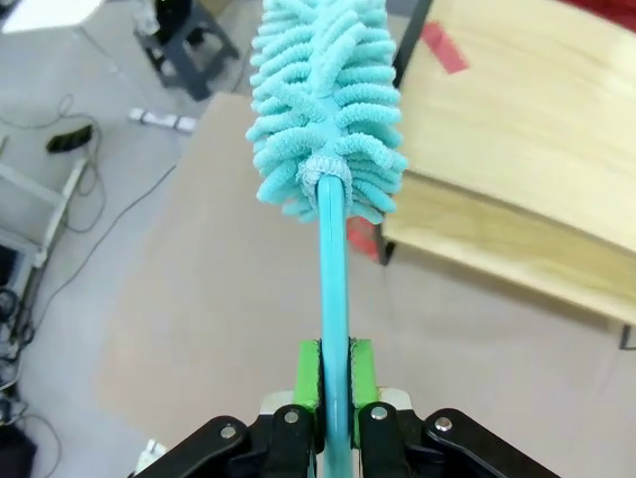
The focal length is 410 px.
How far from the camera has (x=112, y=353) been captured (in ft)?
2.053

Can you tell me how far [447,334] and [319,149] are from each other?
46.4 centimetres

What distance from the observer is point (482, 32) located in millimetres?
267

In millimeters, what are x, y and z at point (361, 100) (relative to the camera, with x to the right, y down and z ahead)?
(16, -52, 147)

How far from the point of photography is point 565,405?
475 mm

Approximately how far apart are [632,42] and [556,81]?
0.348 ft

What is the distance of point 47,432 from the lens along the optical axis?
4.906 feet

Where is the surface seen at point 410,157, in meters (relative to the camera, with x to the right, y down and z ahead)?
(0.058, -0.052, 0.251)

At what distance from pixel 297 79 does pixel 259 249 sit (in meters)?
0.489

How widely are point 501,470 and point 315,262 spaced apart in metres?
0.527

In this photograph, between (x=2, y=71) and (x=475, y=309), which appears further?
(x=2, y=71)

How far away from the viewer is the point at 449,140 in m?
0.249

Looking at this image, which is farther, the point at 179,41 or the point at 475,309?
the point at 179,41

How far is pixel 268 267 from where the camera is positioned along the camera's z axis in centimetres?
61.2

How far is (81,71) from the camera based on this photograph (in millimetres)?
2139

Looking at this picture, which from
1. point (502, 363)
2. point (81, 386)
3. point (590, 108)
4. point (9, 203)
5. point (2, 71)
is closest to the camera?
point (590, 108)

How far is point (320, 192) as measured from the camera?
5.63 inches

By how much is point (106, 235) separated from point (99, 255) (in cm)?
10.0

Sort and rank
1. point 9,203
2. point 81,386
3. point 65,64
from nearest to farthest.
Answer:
point 81,386
point 9,203
point 65,64

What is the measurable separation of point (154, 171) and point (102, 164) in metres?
0.358

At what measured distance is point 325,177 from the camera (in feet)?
0.468

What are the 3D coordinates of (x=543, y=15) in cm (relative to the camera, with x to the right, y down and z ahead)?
(18.2, -18.3, 26.1)

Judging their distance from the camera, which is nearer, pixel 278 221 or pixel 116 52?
pixel 278 221
